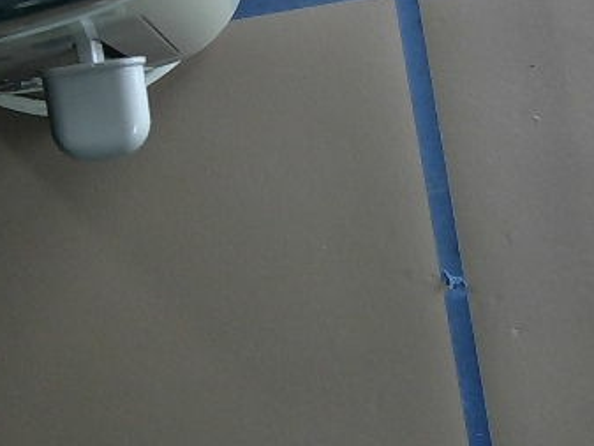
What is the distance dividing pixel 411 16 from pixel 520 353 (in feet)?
0.50

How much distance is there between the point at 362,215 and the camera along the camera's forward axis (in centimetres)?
35.7

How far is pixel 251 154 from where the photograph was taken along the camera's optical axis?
0.35 metres

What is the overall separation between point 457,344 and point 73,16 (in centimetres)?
24.4

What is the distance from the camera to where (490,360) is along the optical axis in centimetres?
36.7

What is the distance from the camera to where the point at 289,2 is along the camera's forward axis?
1.136 ft

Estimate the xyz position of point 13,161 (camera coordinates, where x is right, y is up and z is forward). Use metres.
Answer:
(-0.122, 0.026, 0.347)

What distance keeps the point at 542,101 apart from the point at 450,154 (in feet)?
0.15

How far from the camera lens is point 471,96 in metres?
0.35

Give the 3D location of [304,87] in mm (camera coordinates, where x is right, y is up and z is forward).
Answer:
(3, 58, 350)

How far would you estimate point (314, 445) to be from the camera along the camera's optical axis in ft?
1.20

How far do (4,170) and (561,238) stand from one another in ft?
0.80

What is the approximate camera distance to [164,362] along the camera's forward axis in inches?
14.17

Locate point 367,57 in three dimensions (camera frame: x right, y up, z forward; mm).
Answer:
(30, 71, 350)

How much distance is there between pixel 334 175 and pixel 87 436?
6.14 inches

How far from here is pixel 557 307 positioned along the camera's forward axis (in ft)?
1.20

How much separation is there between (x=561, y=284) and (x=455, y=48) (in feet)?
0.37

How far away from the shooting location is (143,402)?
1.185 feet
